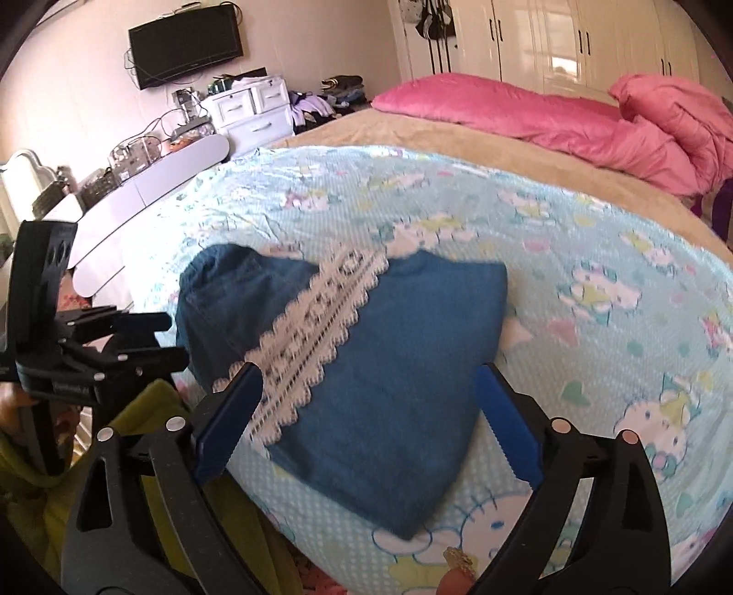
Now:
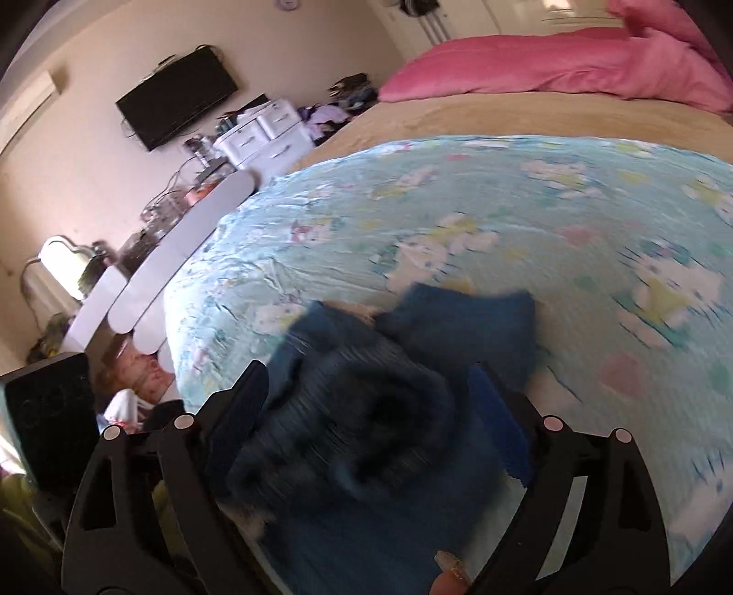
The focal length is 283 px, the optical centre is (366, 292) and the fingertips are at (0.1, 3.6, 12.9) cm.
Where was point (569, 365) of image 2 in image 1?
[527, 317]
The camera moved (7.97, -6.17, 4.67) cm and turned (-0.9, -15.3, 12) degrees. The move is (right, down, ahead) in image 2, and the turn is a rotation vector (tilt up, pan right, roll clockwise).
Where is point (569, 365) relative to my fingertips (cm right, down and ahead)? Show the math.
Same point in image 1: (527, 317)
Lens distortion: too large to triangulate
Depth: about 13.4 cm
Right of the camera: about 12.2 cm
Down from the camera: about 4.4 cm
Offset = (right, down, depth) - fingertips = (12.2, 4.4, 13.4) - (0.1, 3.6, 12.9) = (12.1, 0.8, 0.5) cm
Between the fingers? no
